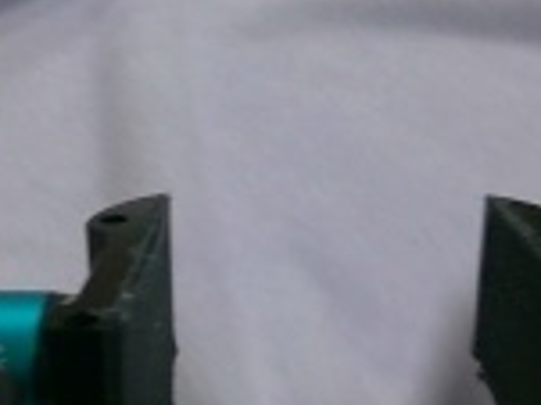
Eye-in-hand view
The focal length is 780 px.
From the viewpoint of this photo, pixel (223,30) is 279 millimetres away.
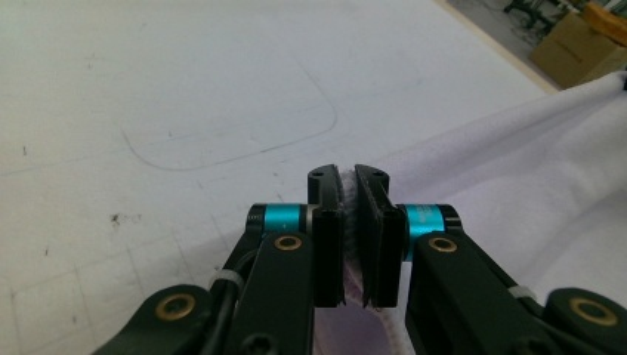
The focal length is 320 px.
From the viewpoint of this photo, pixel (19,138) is 156 millimetres away.
